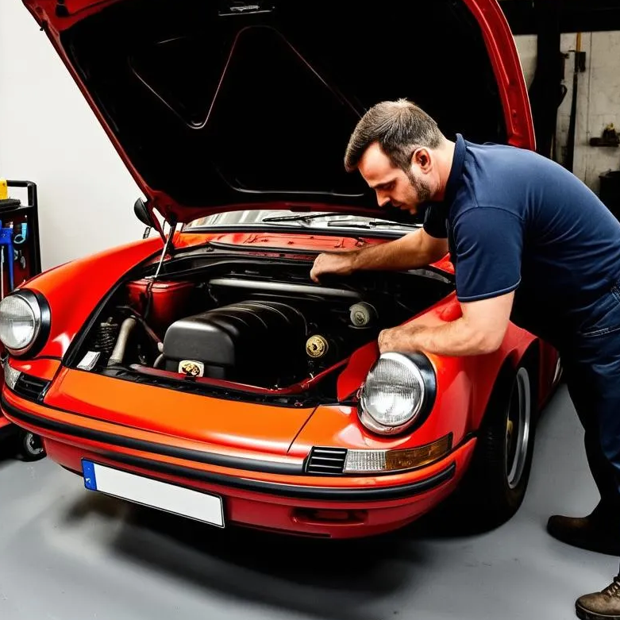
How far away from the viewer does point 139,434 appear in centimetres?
207

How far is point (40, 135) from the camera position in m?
4.14

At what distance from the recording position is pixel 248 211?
3.33 meters

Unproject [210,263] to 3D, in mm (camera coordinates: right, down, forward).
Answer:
(-389, -184, 3012)

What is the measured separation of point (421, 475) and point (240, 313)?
2.86ft

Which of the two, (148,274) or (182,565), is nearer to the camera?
(182,565)

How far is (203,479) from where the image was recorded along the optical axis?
1962 mm

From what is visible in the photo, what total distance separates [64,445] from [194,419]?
0.46m

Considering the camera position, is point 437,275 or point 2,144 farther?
point 2,144

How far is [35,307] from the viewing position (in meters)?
2.48

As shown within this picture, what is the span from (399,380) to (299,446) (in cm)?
30

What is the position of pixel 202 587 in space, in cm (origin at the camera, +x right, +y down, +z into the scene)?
(-32, 82, 229)

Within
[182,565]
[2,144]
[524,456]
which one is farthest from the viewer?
[2,144]

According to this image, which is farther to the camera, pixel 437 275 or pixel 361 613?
pixel 437 275

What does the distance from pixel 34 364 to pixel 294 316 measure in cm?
87

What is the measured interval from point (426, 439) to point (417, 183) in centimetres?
64

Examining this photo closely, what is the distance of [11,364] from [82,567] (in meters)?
0.67

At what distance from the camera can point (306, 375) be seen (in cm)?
264

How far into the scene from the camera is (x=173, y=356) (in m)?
2.48

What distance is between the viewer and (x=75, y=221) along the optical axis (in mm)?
4428

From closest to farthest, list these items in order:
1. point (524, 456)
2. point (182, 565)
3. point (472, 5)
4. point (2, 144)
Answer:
point (472, 5)
point (182, 565)
point (524, 456)
point (2, 144)

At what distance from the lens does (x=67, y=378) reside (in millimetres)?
2328

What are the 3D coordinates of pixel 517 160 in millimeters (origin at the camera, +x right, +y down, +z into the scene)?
(530, -381, 1971)
